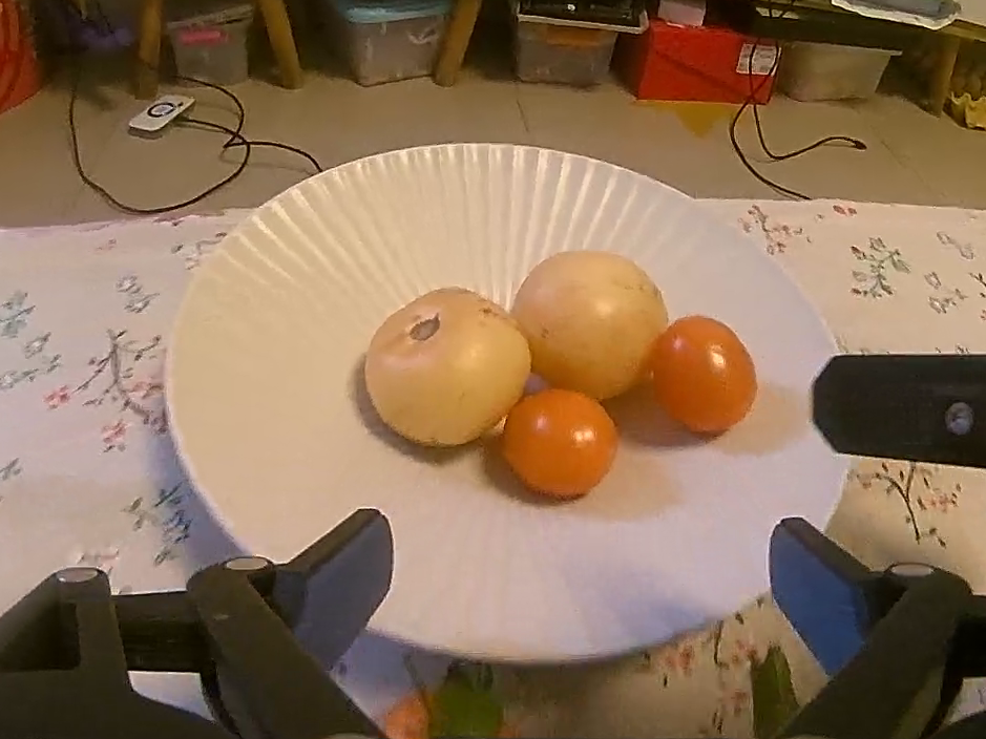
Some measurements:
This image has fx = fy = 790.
Q: If every pixel's x were replaced by width minus x, which side would the orange tomato at <700, 365> land on, left or right?
A: left
Q: Pushing the white plate at <280, 442> leftward: does that bring it nearer the image centre?
A: no
